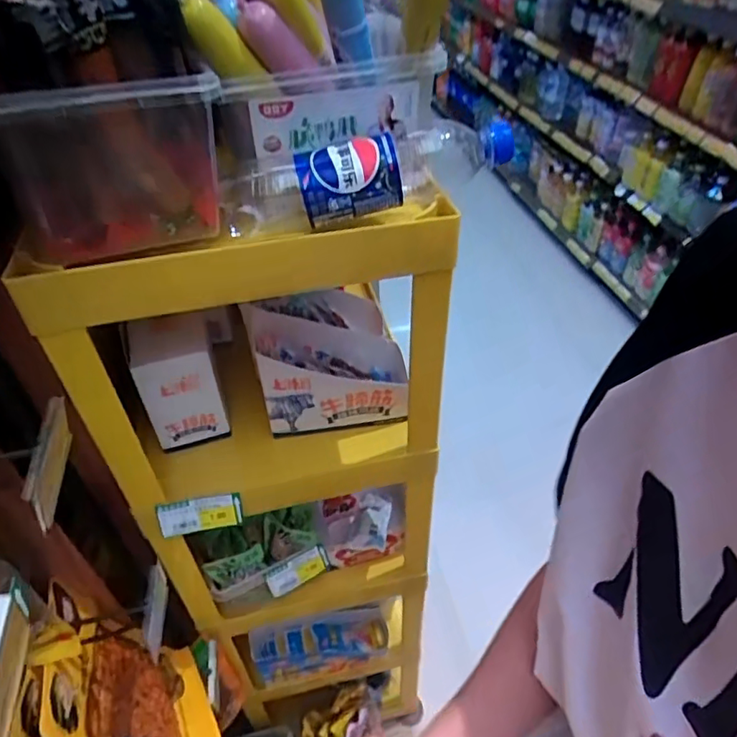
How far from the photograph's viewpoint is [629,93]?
6.952ft

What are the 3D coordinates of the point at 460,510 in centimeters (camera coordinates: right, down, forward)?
(11.4, 17.6, 70.1)

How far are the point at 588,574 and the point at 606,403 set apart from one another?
11.2cm

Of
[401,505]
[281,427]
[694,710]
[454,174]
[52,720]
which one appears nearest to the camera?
[694,710]

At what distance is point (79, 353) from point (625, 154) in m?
2.35

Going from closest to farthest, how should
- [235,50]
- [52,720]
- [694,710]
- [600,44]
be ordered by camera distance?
[694,710] → [235,50] → [52,720] → [600,44]

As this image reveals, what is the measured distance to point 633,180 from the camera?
2.20m

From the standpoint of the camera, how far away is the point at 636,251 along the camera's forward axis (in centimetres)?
224.5

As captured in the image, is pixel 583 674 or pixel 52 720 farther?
pixel 52 720

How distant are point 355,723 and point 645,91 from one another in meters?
2.19

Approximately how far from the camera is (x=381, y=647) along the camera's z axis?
1059 millimetres

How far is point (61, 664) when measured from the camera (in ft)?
1.82

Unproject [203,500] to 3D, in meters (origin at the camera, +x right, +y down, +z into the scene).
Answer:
(-0.178, 0.143, 0.611)

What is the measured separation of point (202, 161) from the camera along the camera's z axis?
495 millimetres

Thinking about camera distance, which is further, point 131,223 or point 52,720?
point 52,720

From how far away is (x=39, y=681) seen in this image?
0.54 metres

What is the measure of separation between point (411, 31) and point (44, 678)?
66.0 cm

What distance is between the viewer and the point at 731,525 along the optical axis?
0.26m

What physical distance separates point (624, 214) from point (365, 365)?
1983 mm

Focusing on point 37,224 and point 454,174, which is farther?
point 454,174

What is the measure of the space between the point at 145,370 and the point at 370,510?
1.441 feet

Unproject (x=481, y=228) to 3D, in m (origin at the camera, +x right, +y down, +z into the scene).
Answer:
(0.104, -0.129, 0.521)

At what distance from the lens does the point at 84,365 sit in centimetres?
47.0
